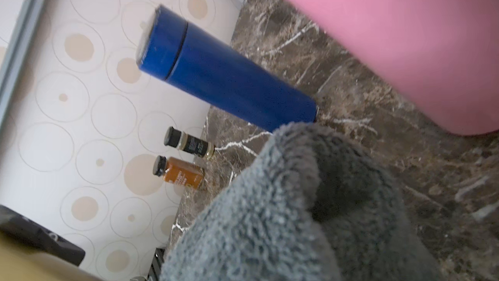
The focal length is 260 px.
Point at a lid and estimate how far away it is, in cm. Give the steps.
Pixel: (160, 42)
Endpoints: (142, 35), (180, 49)
Size in pixels = √((180 - 142)² + (49 - 35)²) = 40 px
Real size ≈ 3.7 cm
Depth = focal length · real size / size in pixels = 260 · 3.7 / 40 = 24.1 cm
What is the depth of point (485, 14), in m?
0.127
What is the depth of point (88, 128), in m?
0.618
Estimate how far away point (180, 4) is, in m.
0.680
